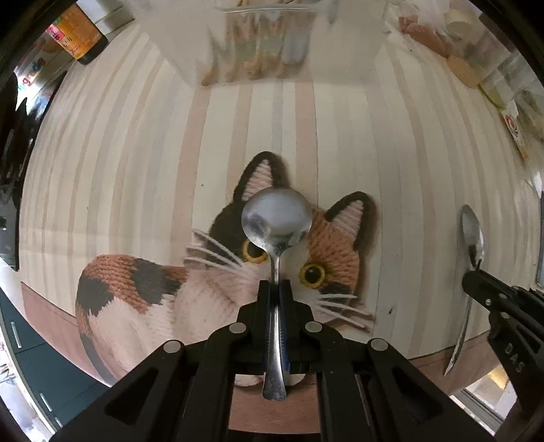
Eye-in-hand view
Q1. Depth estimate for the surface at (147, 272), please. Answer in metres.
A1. roughly 0.133m

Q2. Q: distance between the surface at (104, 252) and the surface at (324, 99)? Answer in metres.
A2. roughly 0.218m

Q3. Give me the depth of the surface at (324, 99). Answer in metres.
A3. roughly 0.140m

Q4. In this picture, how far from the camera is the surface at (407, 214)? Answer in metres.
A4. roughly 0.130m

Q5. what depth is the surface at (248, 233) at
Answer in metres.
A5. roughly 0.124m

